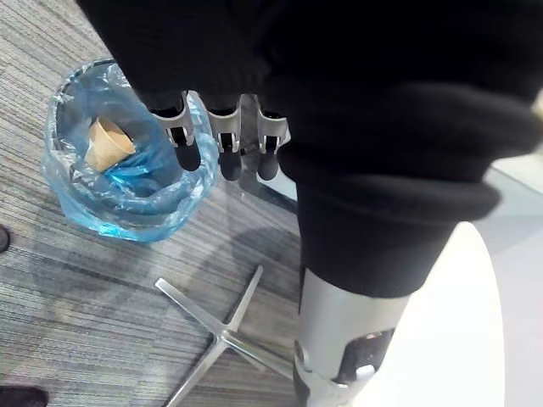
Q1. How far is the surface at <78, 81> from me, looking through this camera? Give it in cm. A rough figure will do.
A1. 32 cm.

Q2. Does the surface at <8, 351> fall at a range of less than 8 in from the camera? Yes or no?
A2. No.

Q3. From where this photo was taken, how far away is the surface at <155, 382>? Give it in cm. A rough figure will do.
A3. 60 cm.

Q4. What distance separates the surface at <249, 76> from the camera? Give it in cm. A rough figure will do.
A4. 7 cm.

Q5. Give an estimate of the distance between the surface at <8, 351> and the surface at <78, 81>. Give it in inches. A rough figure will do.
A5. 19 in.

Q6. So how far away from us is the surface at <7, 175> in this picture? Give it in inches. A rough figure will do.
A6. 17 in.

